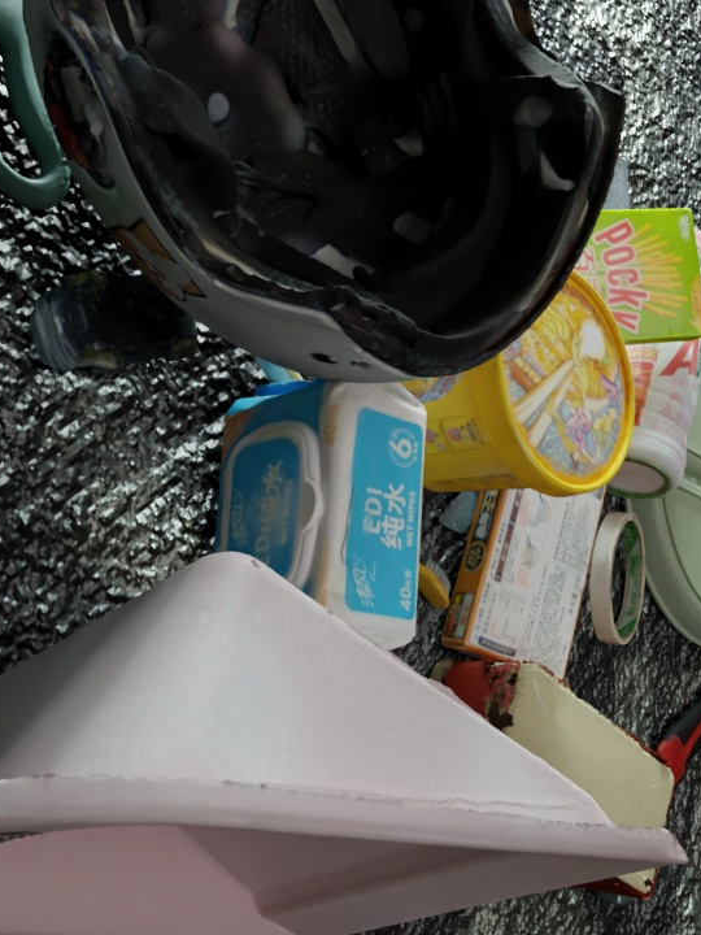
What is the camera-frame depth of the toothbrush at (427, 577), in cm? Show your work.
Opposite edges: (275, 365), (446, 605)
Real size parallel to the image plane: about 15.6 cm
Apparent size = sqrt((446 - 275)^2 + (605 - 365)^2) = 295 px
Focal length: about 1190 px
Distance from the camera = focal length * real size / apparent size = 1190 * 15.6 / 295 = 62.9 cm
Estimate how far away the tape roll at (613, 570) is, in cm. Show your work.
Opposite edges: (616, 511), (616, 645)
Real size parallel to the image plane: about 8.7 cm
Apparent size = 645 - 511 = 134 px
Distance from the camera = focal length * real size / apparent size = 1190 * 8.7 / 134 = 77.3 cm
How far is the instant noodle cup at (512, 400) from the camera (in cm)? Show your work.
Opposite edges: (404, 384), (632, 384)
Real size parallel to the image plane: about 12.2 cm
Apparent size = 632 - 404 = 228 px
Distance from the camera = focal length * real size / apparent size = 1190 * 12.2 / 228 = 63.7 cm
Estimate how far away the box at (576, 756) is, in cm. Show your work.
Opposite edges: (469, 659), (647, 897)
Real size parallel to the image plane: about 16.6 cm
Apparent size = sqrt((647 - 469)^2 + (897 - 659)^2) = 297 px
Distance from the camera = focal length * real size / apparent size = 1190 * 16.6 / 297 = 66.5 cm
